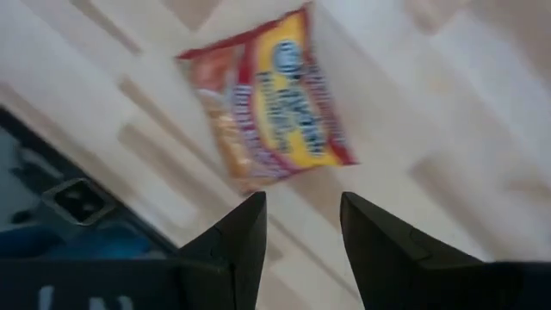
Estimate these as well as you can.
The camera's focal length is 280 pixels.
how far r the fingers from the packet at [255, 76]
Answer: 125 mm.
